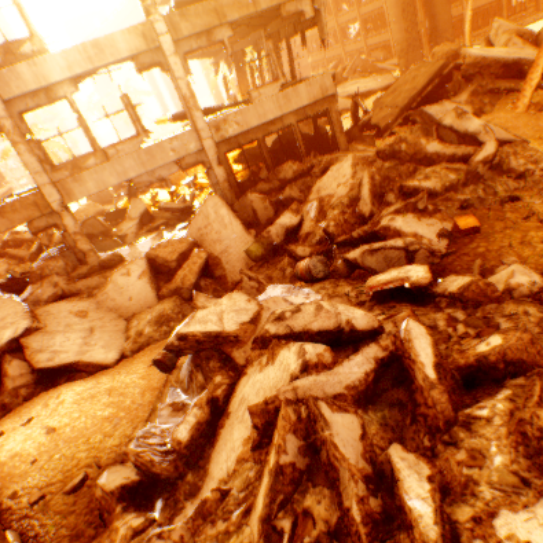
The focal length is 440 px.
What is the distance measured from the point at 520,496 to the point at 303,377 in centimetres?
282

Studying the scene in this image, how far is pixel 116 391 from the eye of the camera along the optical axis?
1032 cm

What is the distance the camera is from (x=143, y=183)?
15035mm

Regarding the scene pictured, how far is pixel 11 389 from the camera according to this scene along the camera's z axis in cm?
1148

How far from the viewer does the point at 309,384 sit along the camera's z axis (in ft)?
17.9

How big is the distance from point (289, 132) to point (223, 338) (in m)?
13.8

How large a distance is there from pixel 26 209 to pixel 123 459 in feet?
29.5

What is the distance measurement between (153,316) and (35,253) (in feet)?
30.6

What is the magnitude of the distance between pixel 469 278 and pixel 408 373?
255cm

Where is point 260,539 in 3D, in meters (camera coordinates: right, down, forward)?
(-0.11, 2.75, 4.25)

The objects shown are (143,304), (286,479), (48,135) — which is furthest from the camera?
(48,135)

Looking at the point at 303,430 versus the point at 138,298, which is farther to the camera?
the point at 138,298

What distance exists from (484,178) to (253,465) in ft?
30.5

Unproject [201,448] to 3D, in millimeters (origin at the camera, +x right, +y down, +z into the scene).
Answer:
(-1107, 2865, 6892)

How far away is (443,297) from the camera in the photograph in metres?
7.34

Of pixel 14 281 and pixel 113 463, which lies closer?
pixel 113 463

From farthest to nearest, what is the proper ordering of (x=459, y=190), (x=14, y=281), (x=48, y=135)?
(x=48, y=135) → (x=14, y=281) → (x=459, y=190)

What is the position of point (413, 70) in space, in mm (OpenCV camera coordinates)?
(5924, -8156, 18745)

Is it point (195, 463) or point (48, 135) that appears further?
point (48, 135)

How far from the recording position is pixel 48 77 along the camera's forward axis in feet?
44.1

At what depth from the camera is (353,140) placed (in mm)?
18269

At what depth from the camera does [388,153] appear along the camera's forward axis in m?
12.8

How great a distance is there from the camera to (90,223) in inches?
764
